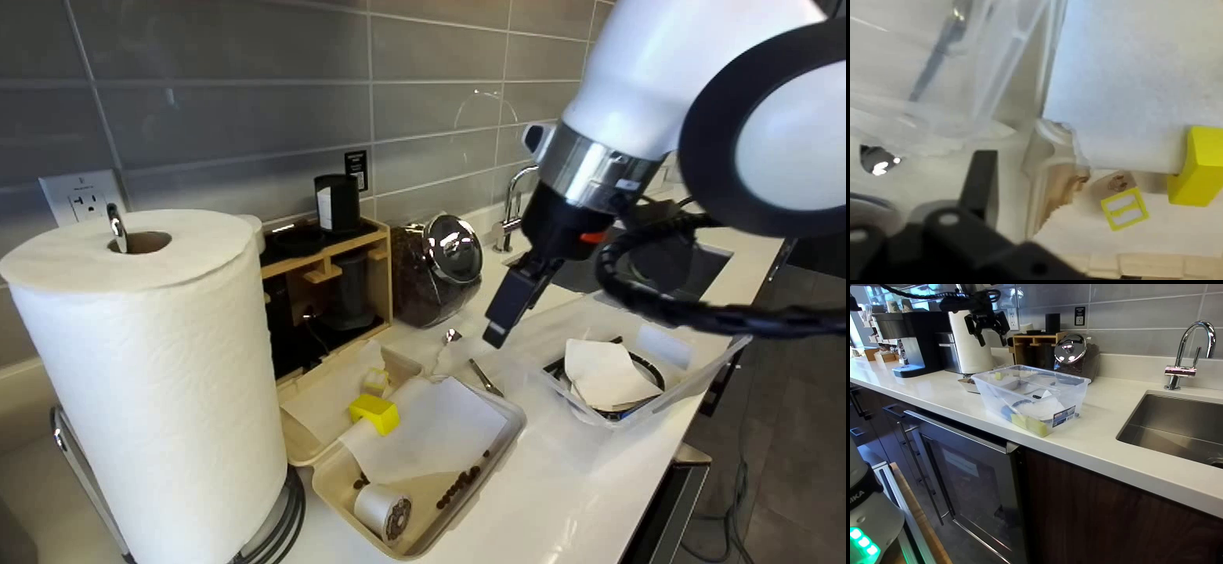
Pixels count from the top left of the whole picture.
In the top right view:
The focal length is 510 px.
Q: Grasp planning: width of the small yellow-framed cube seen at column 1125, row 208? Tell me briefly.
A: 0.033 metres
Q: Okay, the small yellow-framed cube seen at column 1125, row 208 versus the spoon seen at column 939, row 45: which one's closer to the camera? Answer in a sentence.
A: The spoon sits closer.
Q: Please determine how far apart the small yellow-framed cube seen at column 1125, row 208 and the spoon seen at column 939, row 45 are. Answer in a sentence.
A: They're about 0.198 metres apart.
